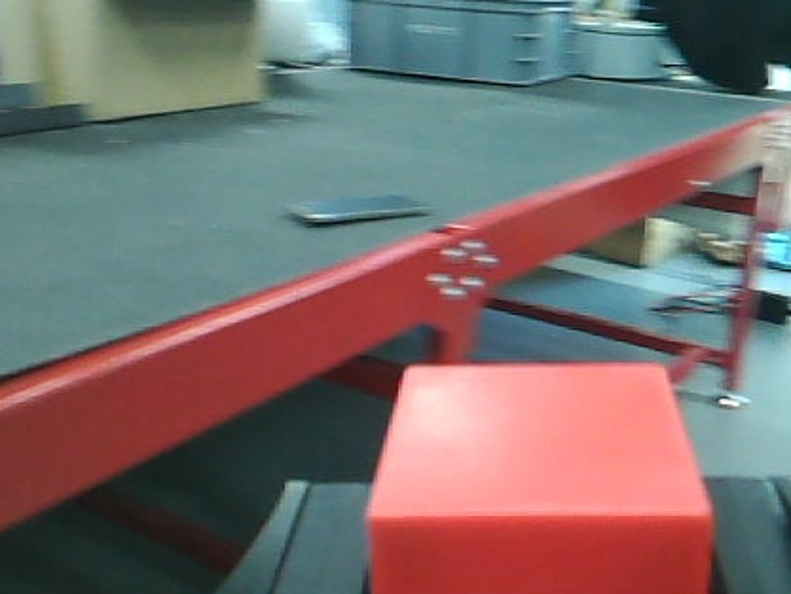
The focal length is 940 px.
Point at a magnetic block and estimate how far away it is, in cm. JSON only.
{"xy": [541, 517], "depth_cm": 9.3}
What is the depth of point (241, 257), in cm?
94.3
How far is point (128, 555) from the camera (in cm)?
282.4
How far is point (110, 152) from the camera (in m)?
1.269
